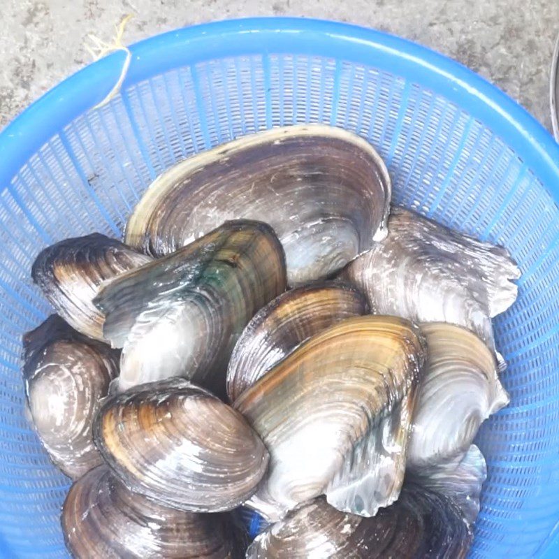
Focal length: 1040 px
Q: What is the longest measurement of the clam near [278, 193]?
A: 171 millimeters
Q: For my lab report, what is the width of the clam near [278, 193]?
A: 105 millimeters
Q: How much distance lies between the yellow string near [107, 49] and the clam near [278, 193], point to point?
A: 146 millimeters
